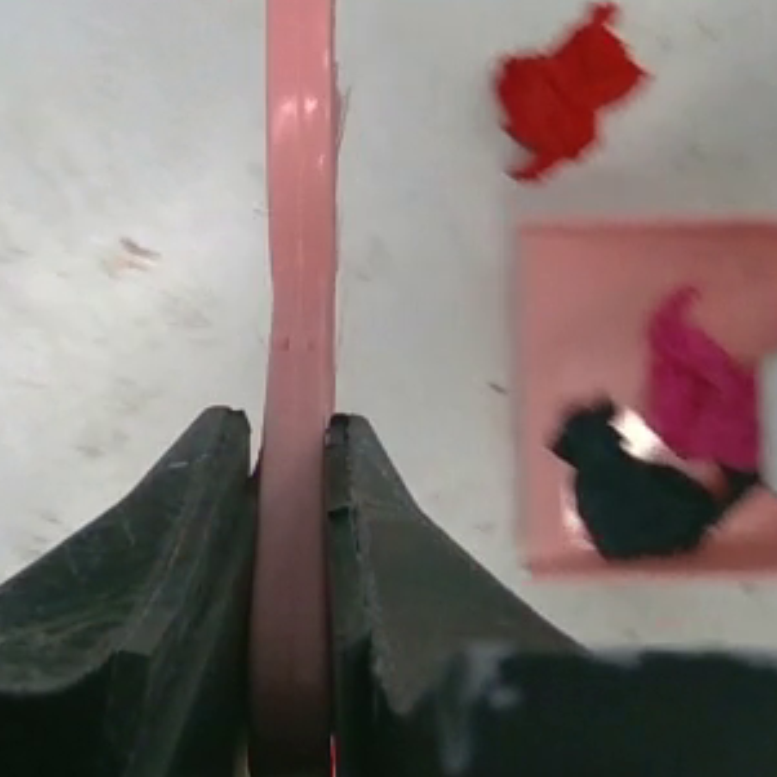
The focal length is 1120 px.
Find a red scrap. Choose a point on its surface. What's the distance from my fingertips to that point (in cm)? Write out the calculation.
Where the fingertips would meet: at (290, 433), depth ≈ 14.9 cm
Red scrap: at (566, 86), depth ≈ 46.2 cm
Forward = object depth - fingertip depth = 46.2 - 14.9 = 31.3 cm
Right of the fingertips ≈ 10.3 cm
Down from the fingertips ≈ -10.8 cm
Straight-line distance = sqrt(forward^2 + right^2 + down^2) = sqrt(31.3^2 + 10.3^2 + (-10.8)^2) = 34.7 cm
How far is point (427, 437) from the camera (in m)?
0.468
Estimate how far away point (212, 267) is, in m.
0.460
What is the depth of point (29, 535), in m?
0.458
